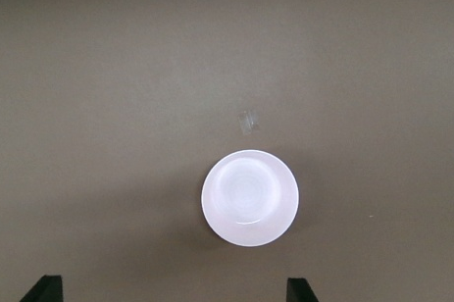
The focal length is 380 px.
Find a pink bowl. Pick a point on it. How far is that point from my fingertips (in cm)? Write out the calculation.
Where the fingertips would meet: at (176, 285), depth: about 16.4 cm
Pink bowl: at (251, 199), depth: about 50.7 cm
Ahead = object depth - fingertip depth = 50.7 - 16.4 = 34.3 cm
Right of the fingertips: about 7.9 cm
Down from the fingertips: about 1.5 cm
Straight-line distance = sqrt(ahead^2 + right^2 + down^2) = sqrt(34.3^2 + 7.9^2 + 1.5^2) = 35.2 cm
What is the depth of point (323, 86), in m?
0.505
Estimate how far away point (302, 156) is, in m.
0.508
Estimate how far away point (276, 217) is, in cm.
49.7
